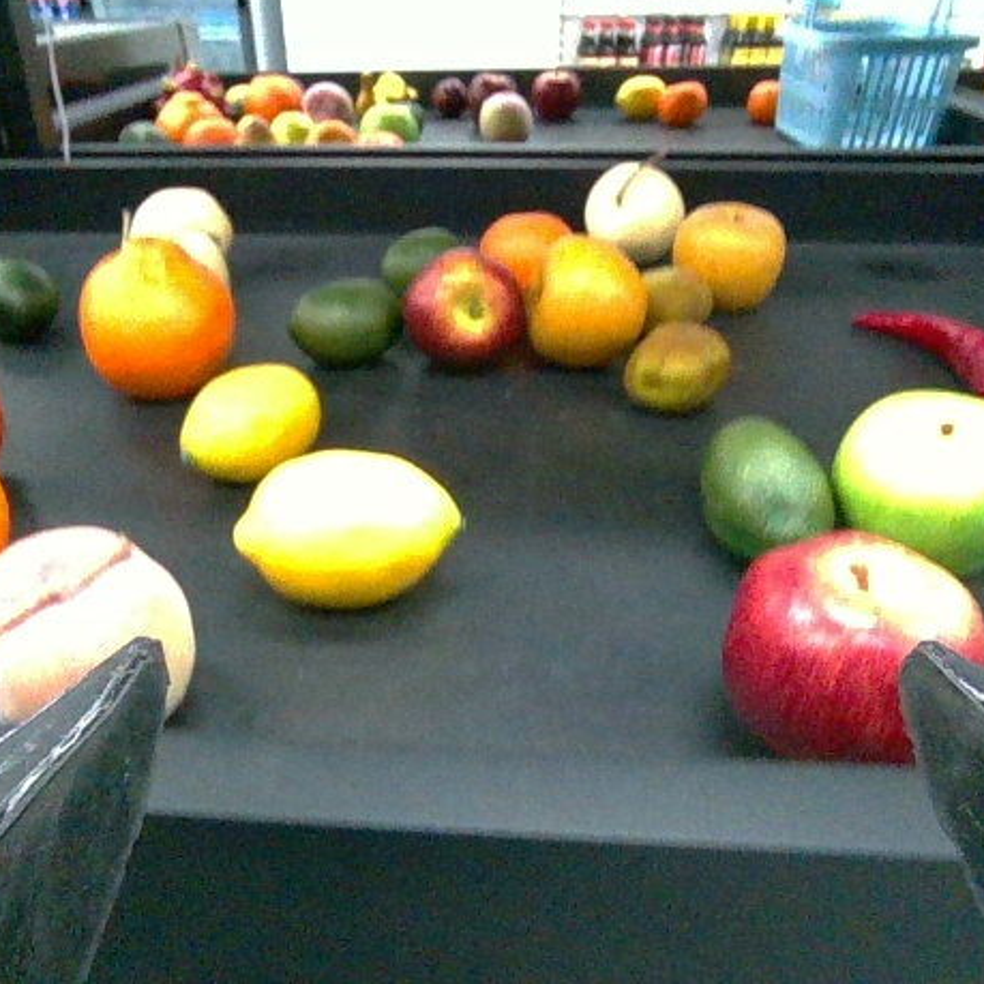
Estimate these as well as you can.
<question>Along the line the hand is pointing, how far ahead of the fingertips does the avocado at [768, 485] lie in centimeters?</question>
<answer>Approximately 25.8 centimeters</answer>
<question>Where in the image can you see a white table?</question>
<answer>I can't see the white table here.</answer>
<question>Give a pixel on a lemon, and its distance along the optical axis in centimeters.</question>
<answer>[346, 526], 35.4 centimeters</answer>
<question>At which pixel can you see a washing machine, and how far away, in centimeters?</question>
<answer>I can't answer that: there isn't a washing machine in the photo.</answer>
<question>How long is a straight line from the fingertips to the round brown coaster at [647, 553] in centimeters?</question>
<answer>I can't see the round brown coaster here.</answer>
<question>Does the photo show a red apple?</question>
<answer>Yes</answer>
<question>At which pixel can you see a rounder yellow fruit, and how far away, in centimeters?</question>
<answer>[247, 419], 45.6 centimeters</answer>
